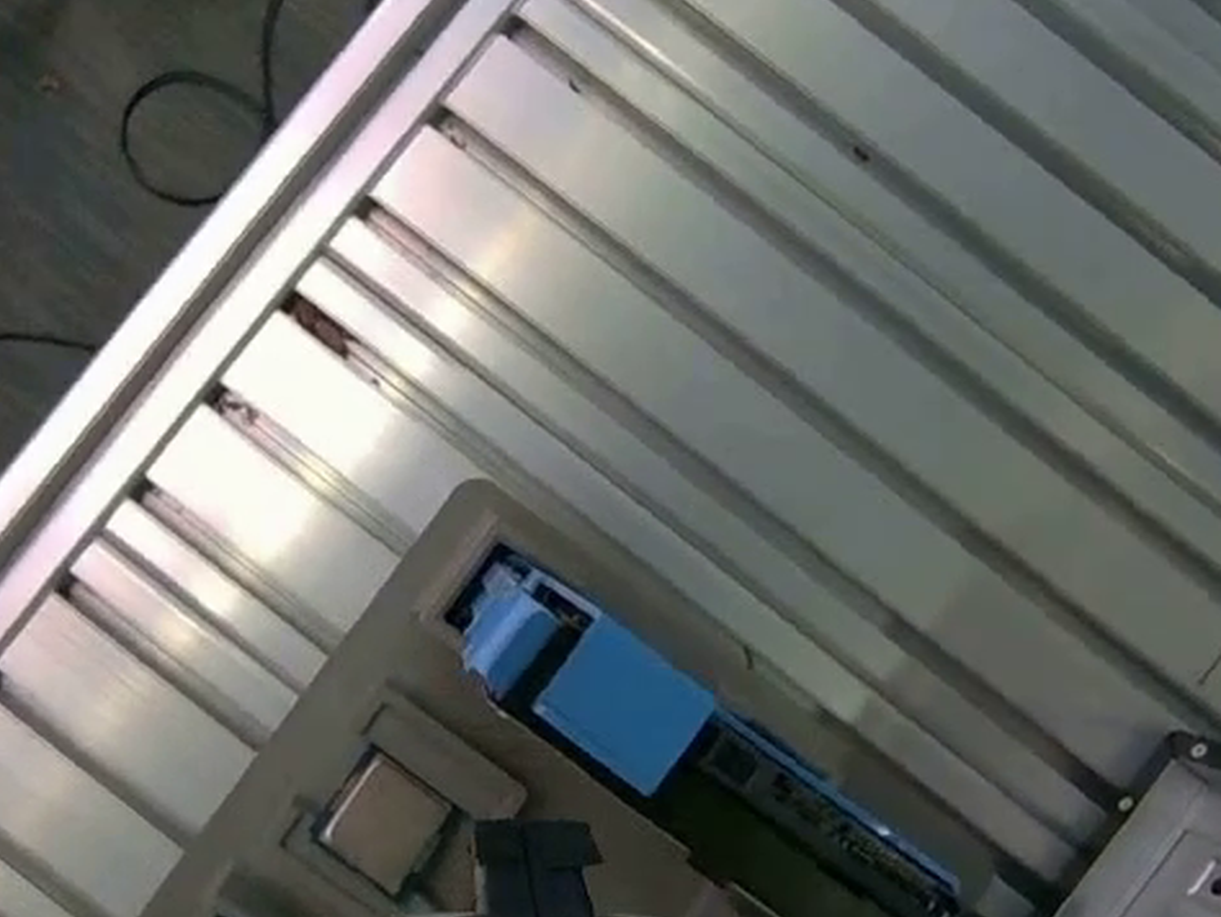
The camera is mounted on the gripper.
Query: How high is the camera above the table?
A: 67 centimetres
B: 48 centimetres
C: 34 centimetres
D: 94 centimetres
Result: C: 34 centimetres
